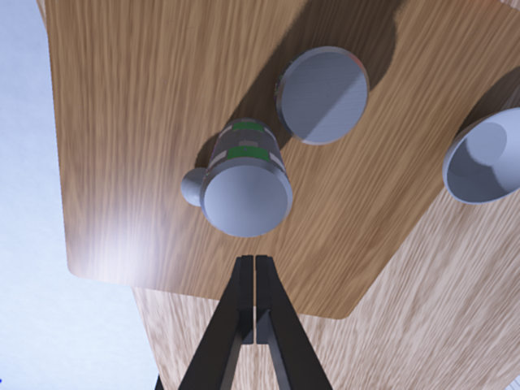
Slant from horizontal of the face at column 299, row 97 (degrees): 0
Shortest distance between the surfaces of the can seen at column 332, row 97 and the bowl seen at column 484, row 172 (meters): 0.106
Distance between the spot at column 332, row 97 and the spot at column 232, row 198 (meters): 0.134
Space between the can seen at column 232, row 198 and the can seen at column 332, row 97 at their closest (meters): 0.013
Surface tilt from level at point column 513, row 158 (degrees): 51
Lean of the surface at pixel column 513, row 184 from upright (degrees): 24
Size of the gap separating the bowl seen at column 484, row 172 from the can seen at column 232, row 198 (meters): 0.177
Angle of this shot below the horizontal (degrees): 60
